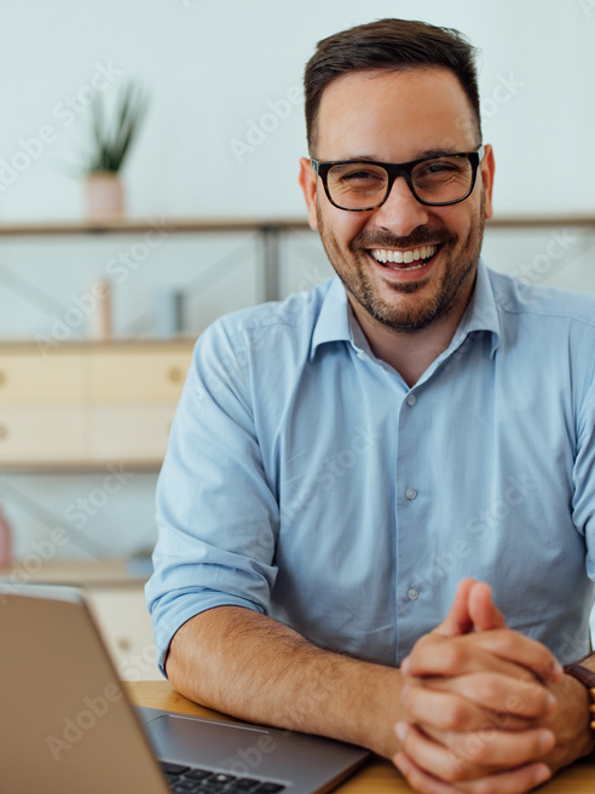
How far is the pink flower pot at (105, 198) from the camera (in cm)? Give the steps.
Edges: (105, 172), (105, 220)
True size ≈ 14.8 cm
Size in the image = 220 - 172 = 48 px
Focal length ≈ 990 px
Depth = focal length · true size / size in the image = 990 · 14.8 / 48 = 305.2 cm
